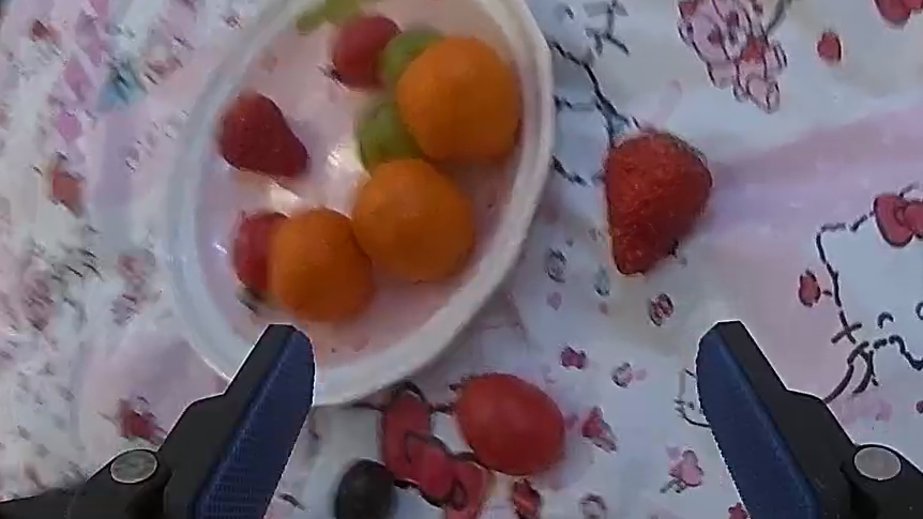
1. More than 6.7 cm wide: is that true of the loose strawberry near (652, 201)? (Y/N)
N
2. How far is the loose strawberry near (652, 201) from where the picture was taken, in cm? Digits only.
17.9
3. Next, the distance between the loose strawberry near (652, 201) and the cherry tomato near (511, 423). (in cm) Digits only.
7.5
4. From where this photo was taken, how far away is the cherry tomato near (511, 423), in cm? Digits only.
18.1
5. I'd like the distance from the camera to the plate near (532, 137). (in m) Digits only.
0.216
